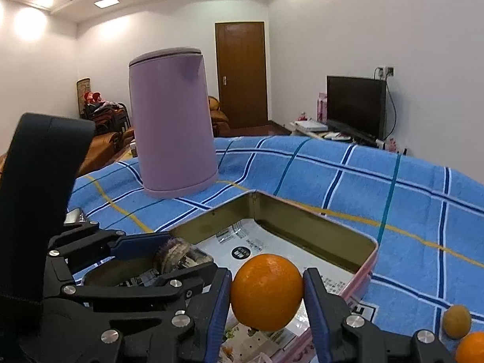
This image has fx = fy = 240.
The estimated distance from the blue checked cloth at 456,242 to the orange at 267,288 is 10 inches.
The orange at 267,288 appears at a camera distance of 4 inches.
